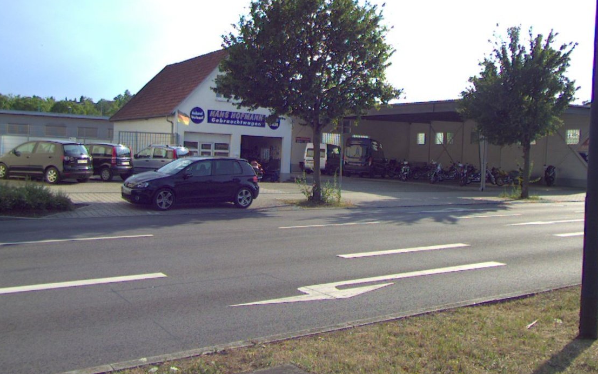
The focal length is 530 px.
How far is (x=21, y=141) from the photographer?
42.3 meters

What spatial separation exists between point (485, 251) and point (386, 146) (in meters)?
43.2

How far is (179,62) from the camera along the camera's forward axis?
119 feet

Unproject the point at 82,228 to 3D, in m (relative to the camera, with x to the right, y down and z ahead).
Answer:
(-4.33, 0.80, 10.42)

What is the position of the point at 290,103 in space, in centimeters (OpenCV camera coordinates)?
(-35, -300, 1976)

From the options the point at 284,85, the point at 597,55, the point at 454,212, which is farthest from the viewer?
the point at 284,85

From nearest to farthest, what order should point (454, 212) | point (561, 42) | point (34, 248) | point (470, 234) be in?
point (34, 248)
point (470, 234)
point (454, 212)
point (561, 42)

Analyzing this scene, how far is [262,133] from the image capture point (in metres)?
35.7

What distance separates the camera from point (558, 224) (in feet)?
44.0

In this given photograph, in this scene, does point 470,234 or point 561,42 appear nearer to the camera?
point 470,234

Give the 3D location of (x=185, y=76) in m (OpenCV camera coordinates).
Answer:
(-7.06, -6.56, 32.17)

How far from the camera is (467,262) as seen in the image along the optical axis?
811 cm

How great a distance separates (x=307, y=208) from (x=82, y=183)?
8326 mm

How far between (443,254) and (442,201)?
11.8 m

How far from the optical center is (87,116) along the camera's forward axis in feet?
165

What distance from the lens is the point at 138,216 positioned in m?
12.9

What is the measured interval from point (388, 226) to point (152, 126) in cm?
2208

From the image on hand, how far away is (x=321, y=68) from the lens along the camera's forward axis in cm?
1762

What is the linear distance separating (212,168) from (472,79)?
1380 centimetres

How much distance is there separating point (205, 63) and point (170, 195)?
18.4 meters

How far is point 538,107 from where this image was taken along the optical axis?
2534cm

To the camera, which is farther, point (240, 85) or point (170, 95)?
point (170, 95)

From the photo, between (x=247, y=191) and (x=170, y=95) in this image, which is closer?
(x=247, y=191)
